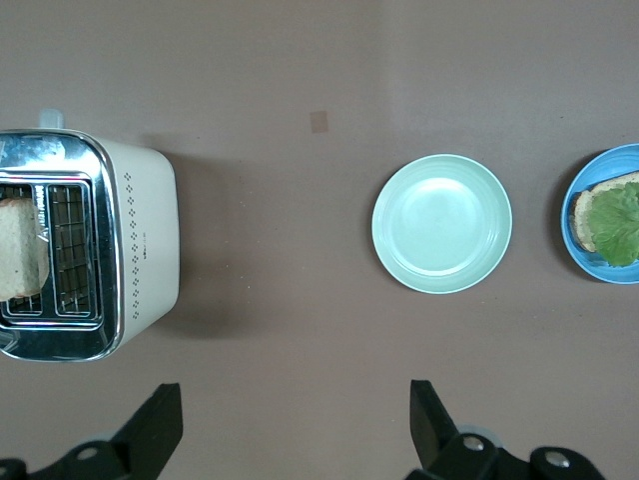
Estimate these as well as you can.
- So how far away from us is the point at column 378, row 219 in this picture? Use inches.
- About 21.9 in.
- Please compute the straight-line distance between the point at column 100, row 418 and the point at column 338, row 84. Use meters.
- About 0.642 m.
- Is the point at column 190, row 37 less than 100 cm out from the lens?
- Yep.
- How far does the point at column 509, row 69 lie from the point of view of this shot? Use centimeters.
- About 54.1 cm.
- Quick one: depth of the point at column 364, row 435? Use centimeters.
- About 61.8 cm.
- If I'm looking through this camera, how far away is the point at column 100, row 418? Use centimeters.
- About 62.2 cm.
